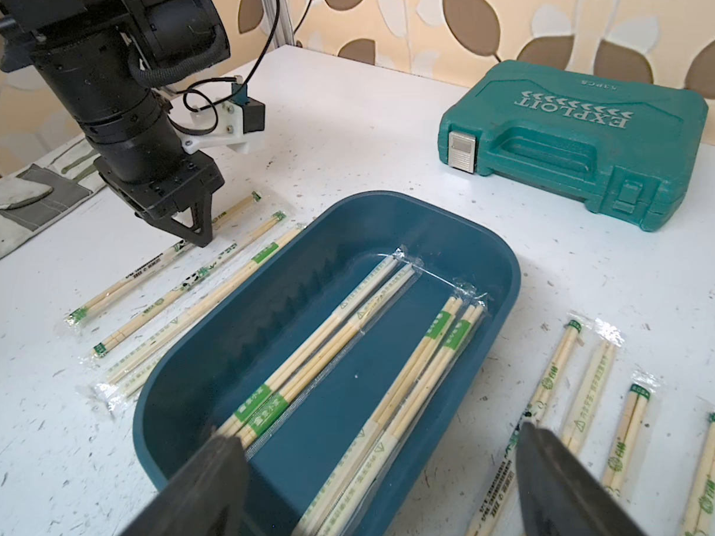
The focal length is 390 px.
In the left-right direction, how far is the smooth plastic tray located at (x=224, y=357) from the fingers? No need to be exact.
Answer:
Measured left/right from the fingertips, the smooth plastic tray located at (x=224, y=357) sits 11 cm left.
In the left-right direction, how far is the green tool case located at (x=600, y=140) from the fingers? No need to be exact.
Answer:
Measured left/right from the fingertips, the green tool case sits 22 cm right.
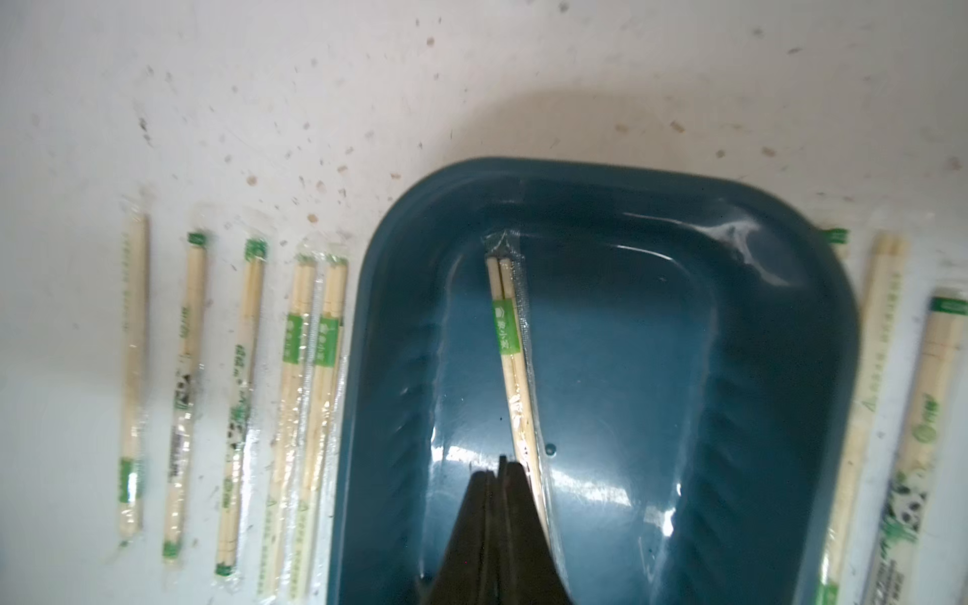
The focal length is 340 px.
In the left-right direction, how far is the smooth plastic tray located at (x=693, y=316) from the fingers? No need to be exact.
Answer:
Measured left/right from the fingertips, the smooth plastic tray sits 10 cm right.
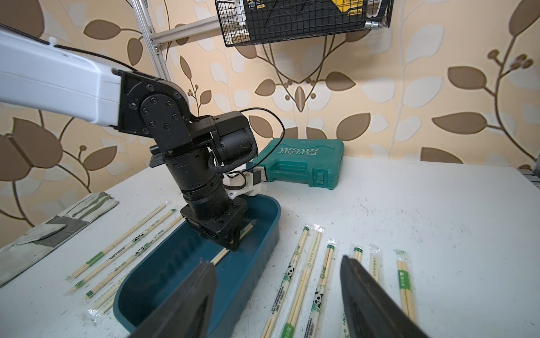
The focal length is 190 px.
In the left-right direction, how far is the smooth plastic tray located at (x=154, y=278) from the fingers? No need to be exact.
Answer:
Measured left/right from the fingertips, the smooth plastic tray located at (x=154, y=278) sits 19 cm left.
